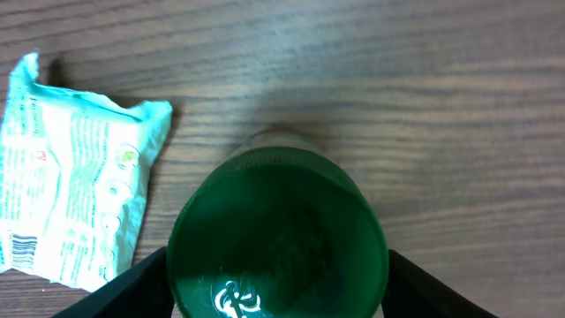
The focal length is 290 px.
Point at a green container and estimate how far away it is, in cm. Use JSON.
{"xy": [277, 254], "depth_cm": 7.7}
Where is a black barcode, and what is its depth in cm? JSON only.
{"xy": [24, 243], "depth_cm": 15.3}
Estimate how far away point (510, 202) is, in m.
0.167
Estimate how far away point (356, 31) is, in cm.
15.1
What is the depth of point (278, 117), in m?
0.159
